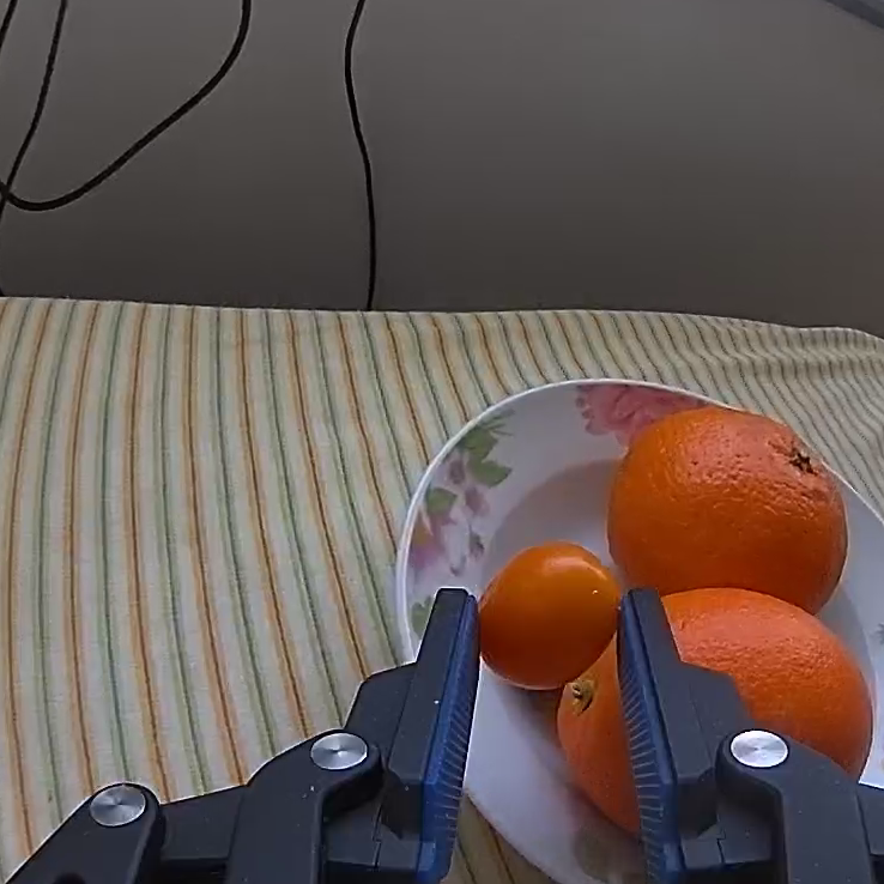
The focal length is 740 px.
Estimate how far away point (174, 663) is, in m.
0.160
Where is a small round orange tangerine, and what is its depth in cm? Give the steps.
Pixel: (549, 616)
Edges: (495, 672), (600, 559)
Size in the image = √((600 − 495)² + (672 − 559)²) = 154 px
True size ≈ 2.6 cm
Distance from the camera = focal length × true size ÷ size in the image = 740 × 2.6 ÷ 154 = 12.5 cm
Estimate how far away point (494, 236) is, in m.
0.457
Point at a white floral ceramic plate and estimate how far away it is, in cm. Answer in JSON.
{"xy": [444, 490], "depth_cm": 19.1}
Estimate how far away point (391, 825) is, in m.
0.071
